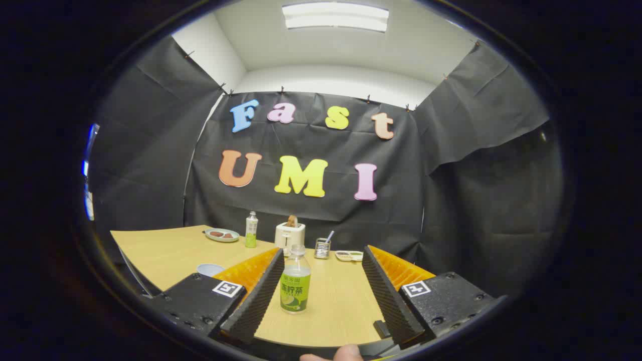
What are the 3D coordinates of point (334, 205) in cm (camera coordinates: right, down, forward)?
(5.7, 15.9, 99.9)

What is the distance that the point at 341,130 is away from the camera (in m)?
1.126

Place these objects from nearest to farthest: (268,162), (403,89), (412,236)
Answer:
(412,236), (268,162), (403,89)

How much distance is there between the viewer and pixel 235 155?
1066 millimetres

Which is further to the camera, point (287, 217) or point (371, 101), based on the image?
point (371, 101)

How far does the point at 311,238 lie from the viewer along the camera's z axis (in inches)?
37.33

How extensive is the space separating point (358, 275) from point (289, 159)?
0.892m

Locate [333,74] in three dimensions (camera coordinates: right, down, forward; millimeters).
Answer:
(86, -1404, 1418)

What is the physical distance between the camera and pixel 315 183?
1036 millimetres

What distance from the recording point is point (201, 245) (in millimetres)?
490

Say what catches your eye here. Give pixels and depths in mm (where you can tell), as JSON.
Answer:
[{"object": "small flat white dish", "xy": [349, 255], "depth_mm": 696}, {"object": "green label", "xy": [251, 229], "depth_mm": 707}, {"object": "light wooden table", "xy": [160, 252]}, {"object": "round pale blue cup", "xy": [209, 269], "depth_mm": 262}]

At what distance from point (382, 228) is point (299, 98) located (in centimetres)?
134.3

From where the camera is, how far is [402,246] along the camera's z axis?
0.892m

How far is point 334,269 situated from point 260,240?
1.700ft

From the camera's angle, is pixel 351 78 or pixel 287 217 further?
pixel 351 78

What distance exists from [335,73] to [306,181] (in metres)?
1.506

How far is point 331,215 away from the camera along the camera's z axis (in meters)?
0.984

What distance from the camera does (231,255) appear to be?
1.645 ft
